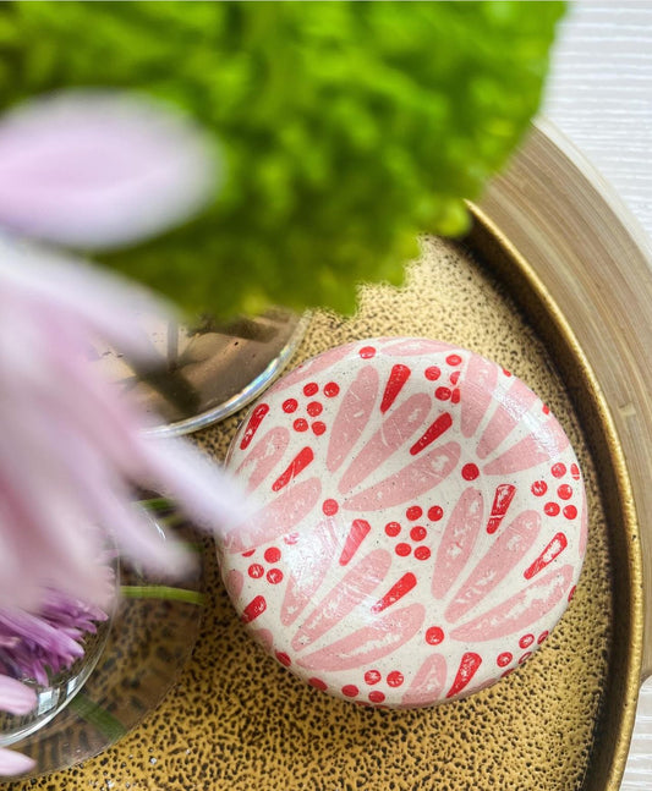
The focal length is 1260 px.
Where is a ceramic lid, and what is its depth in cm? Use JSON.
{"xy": [403, 521], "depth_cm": 29.9}
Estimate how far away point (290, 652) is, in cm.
27.3
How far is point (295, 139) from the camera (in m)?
0.163
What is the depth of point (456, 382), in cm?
28.7
